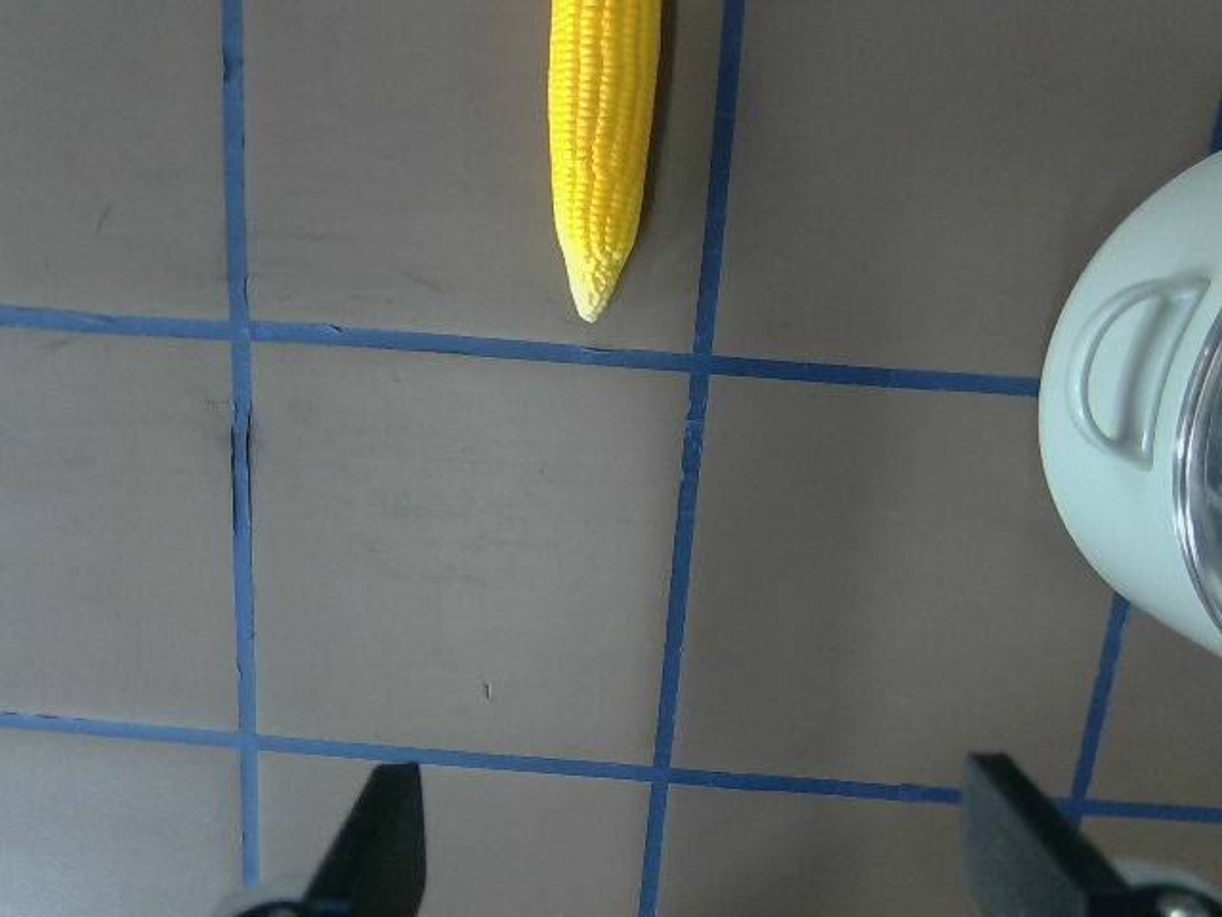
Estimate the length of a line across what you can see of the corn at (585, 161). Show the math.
Real size ≈ 4.5 cm
Endpoints: (550, 161), (650, 161)
Size in the image = 650 - 550 = 100 px
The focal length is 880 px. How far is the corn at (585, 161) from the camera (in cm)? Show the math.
Distance from the camera = focal length × real size / size in the image = 880 × 4.5 / 100 = 39.6 cm
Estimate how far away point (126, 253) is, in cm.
44.7
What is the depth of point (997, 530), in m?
0.47
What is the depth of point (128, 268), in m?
0.45
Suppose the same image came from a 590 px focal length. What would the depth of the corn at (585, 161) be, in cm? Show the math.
Distance from the camera = focal length × real size / size in the image = 590 × 4.5 / 100 = 26.6 cm
